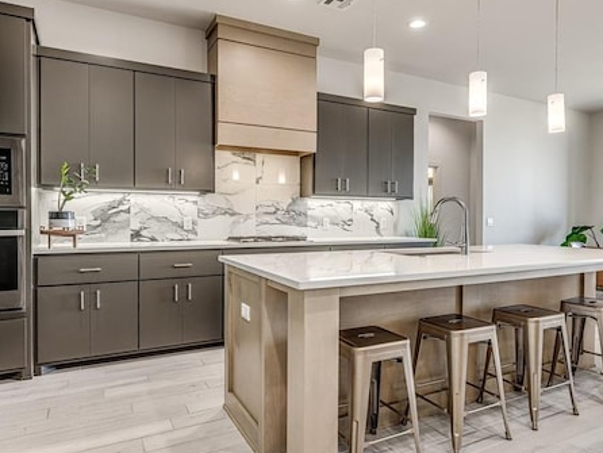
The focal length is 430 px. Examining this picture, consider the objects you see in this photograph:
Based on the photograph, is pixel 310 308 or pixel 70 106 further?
pixel 70 106

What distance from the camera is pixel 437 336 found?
2.23 m

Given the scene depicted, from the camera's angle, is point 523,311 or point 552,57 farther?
point 552,57

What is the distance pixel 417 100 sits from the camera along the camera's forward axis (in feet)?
18.3

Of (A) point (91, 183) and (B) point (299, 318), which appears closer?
(B) point (299, 318)

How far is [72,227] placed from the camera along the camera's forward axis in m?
3.54

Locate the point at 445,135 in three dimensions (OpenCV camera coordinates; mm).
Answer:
(2541, -1592, 7422)

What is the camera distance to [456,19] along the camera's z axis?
12.9 feet

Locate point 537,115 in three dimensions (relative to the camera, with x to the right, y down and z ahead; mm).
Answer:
(3760, -1764, 6629)

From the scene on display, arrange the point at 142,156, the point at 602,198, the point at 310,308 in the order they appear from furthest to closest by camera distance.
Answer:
the point at 602,198 → the point at 142,156 → the point at 310,308

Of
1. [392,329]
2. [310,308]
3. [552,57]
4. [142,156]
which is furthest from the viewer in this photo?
[552,57]

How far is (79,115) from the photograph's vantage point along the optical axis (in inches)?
142

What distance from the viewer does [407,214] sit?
5567mm

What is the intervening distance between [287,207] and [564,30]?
332 cm

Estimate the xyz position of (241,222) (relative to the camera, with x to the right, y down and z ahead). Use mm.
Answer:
(-630, -44, 4622)

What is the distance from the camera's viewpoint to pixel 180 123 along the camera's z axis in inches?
157

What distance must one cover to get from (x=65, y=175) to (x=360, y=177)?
289cm

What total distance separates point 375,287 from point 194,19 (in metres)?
3.41

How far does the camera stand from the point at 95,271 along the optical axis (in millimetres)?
3456

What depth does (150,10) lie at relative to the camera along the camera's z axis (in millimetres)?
3923

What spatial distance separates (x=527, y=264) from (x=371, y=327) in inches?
35.9

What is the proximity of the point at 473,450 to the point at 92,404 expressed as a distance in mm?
2279

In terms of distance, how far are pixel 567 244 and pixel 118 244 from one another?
20.7 feet
